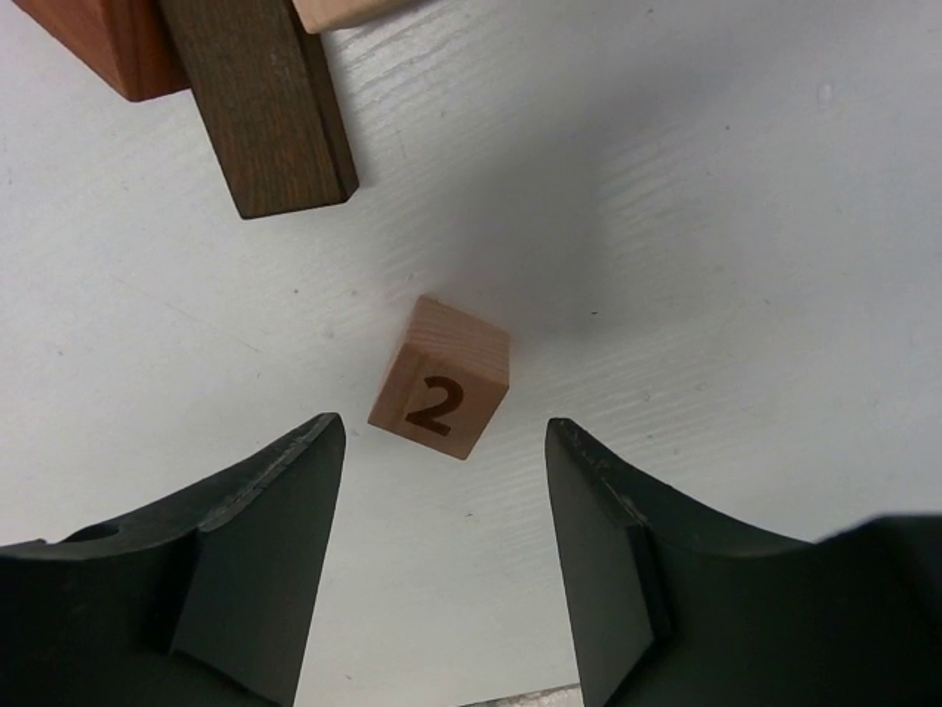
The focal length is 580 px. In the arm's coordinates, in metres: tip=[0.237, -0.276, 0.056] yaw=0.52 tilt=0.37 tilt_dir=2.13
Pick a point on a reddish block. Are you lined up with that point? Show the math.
Reddish block: at (96, 36)
Spot straight below the gripper: (445, 410)
Error right in the picture ≈ -0.068 m
Error up in the picture ≈ 0.088 m
Picture right, in the arm's axes = (cos(yaw), sin(yaw)) = (cos(0.52), sin(0.52)) = (0.868, 0.497)
Picture up, in the arm's axes = (-sin(yaw), cos(yaw)) = (-0.497, 0.868)
Move = error right × picture right + error up × picture up = -0.068 × (0.868, 0.497) + 0.088 × (-0.497, 0.868) = (-0.103, 0.043) m
New position = tip + move = (0.237, -0.276) + (-0.103, 0.043) = (0.134, -0.233) m
Length of the move = √((-0.103)² + 0.043²) = 0.112 m
Lined up (within 0.02 m)? 0.112 ≥ 0.02, so no
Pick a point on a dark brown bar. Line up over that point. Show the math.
Dark brown bar: at (267, 103)
Spot straight below the gripper: (445, 410)
Error right in the picture ≈ -0.040 m
Error up in the picture ≈ 0.075 m
Picture right, in the arm's axes = (cos(yaw), sin(yaw)) = (cos(0.52), sin(0.52)) = (0.868, 0.497)
Picture up, in the arm's axes = (-sin(yaw), cos(yaw)) = (-0.497, 0.868)
Move = error right × picture right + error up × picture up = -0.040 × (0.868, 0.497) + 0.075 × (-0.497, 0.868) = (-0.072, 0.045) m
New position = tip + move = (0.237, -0.276) + (-0.072, 0.045) = (0.165, -0.231) m
Length of the move = √((-0.072)² + 0.045²) = 0.085 m
Lined up already (within 0.02 m)? 0.085 ≥ 0.02, so no
